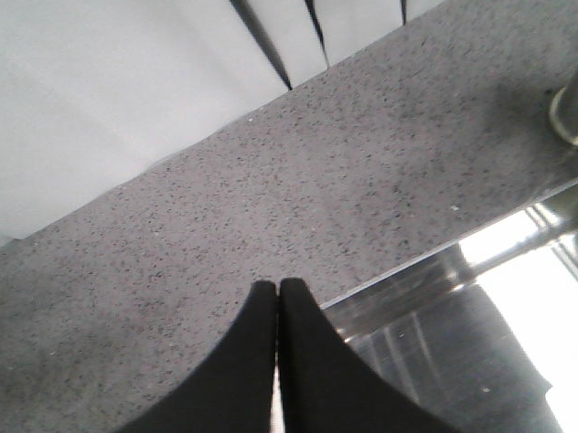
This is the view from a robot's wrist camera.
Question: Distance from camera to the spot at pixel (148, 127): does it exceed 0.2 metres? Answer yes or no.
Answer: yes

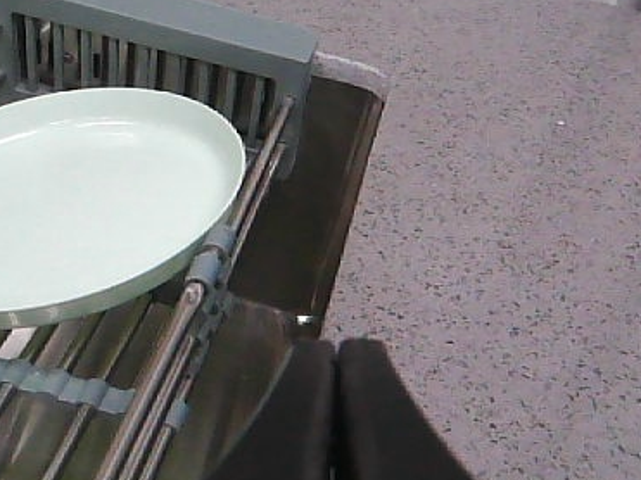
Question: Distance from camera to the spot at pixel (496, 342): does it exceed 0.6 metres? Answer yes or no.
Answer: no

